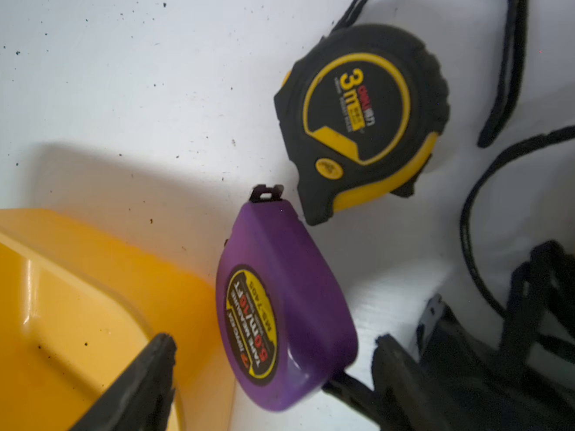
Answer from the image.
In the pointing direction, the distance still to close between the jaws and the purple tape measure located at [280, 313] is 1 cm.
